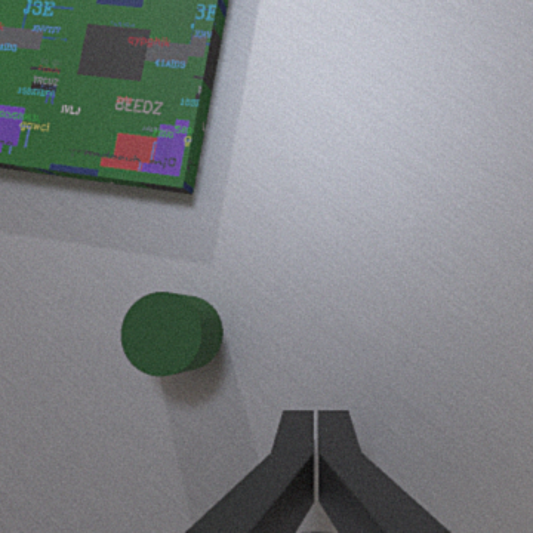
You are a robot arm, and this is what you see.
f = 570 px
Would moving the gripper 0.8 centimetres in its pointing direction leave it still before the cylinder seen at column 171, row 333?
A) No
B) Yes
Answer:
B
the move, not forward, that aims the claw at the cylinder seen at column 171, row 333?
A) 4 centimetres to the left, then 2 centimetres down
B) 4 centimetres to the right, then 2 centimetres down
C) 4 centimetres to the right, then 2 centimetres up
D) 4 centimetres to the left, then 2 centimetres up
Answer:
D
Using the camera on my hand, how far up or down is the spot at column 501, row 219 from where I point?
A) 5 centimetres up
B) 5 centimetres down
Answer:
A
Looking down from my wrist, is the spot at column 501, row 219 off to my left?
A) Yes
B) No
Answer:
B
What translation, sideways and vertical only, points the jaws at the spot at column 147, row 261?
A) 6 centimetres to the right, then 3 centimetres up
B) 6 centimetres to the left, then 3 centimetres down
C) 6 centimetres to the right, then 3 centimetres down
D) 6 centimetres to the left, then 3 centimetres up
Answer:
D
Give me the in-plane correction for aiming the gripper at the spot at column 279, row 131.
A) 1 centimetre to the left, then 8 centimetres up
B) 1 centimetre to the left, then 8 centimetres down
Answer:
A
